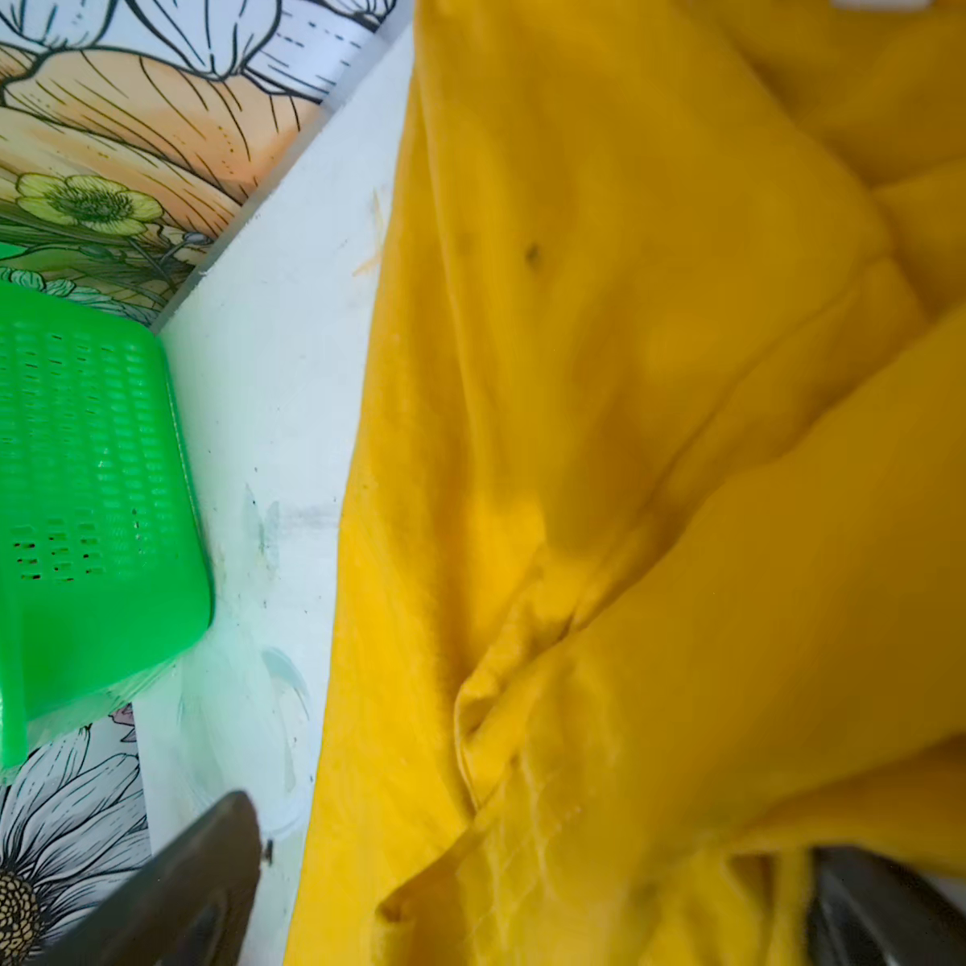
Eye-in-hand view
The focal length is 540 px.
Compared with the jaws, is the green perforated basket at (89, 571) on the left or the right?
Left
How much farther forward along the gripper's axis is the green perforated basket than the fingertips?
Approximately 6.5 inches
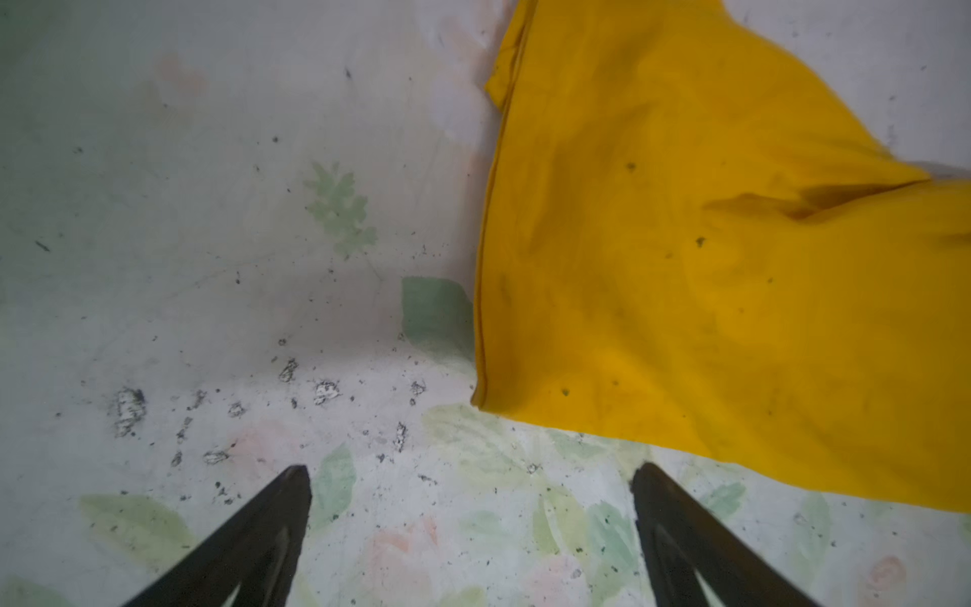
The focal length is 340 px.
Compared with the jaws, is the yellow cloth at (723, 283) on the left or the right?
Right
How much farther forward along the gripper's axis is the yellow cloth than the fingertips?
Approximately 2.8 inches
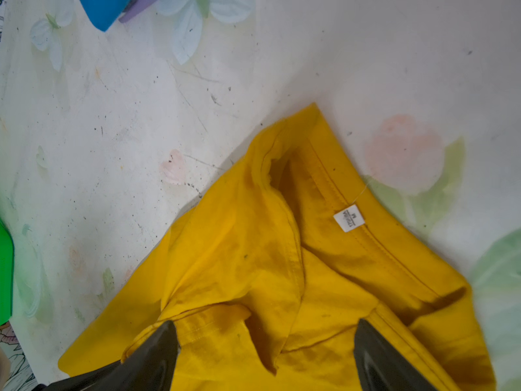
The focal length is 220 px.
Compared with the jaws, is the white label on the left or the right?
Right
How much farther forward along the gripper's axis is the white label than the fingertips?
Approximately 2.7 inches
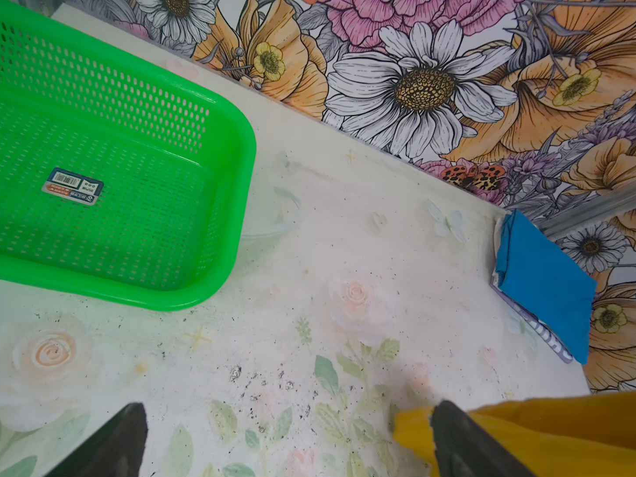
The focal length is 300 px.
Compared with the jaws, is the yellow cloth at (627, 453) on the left or the right?
Right
How much farther forward along the gripper's axis is the yellow cloth than the fingertips?
Approximately 2.4 inches
